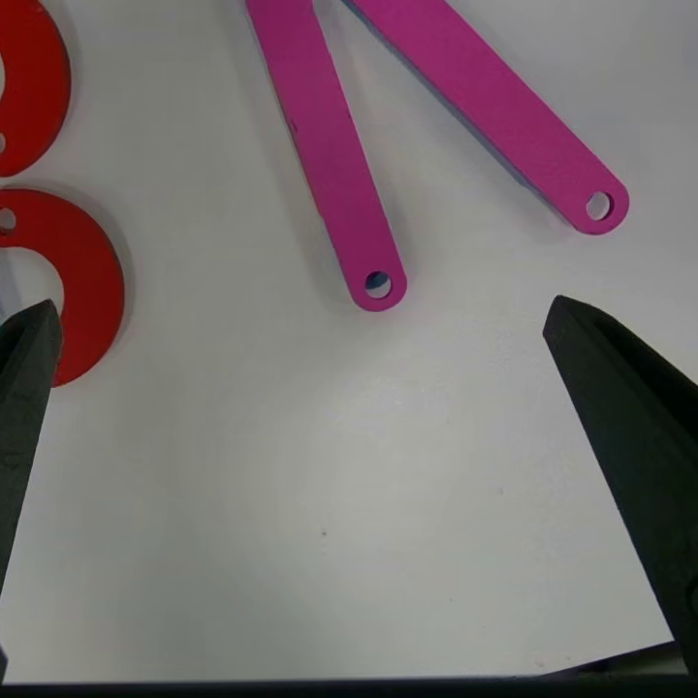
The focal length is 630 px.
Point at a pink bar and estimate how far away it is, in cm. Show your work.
Position in the image: (291, 42)
Edges: (300, 160), (359, 140)
Apparent size = √((359 - 300)² + (160 - 140)²) = 62 px
Real size ≈ 2.0 cm
Distance from the camera = focal length · real size / apparent size = 630 · 2.0 / 62 = 20.3 cm
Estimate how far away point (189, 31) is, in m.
0.212
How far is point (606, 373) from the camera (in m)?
0.101
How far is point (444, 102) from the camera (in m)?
0.213
